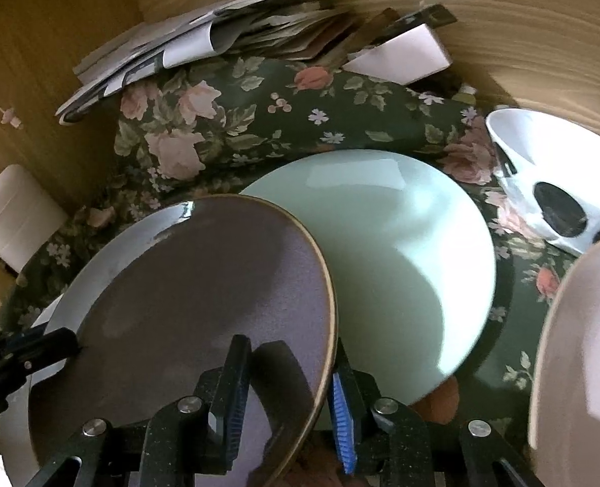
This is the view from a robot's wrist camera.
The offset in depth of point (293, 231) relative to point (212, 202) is -3.7 centimeters.
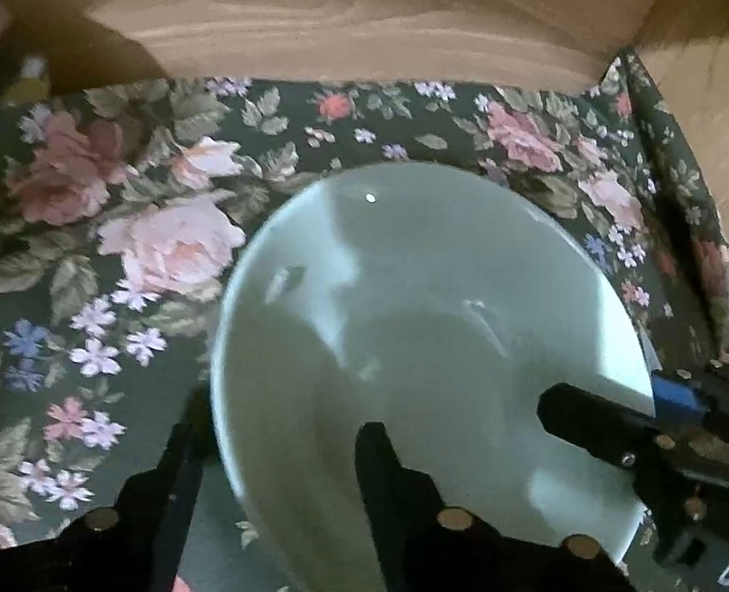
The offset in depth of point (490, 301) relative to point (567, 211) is -7.3 centimeters.
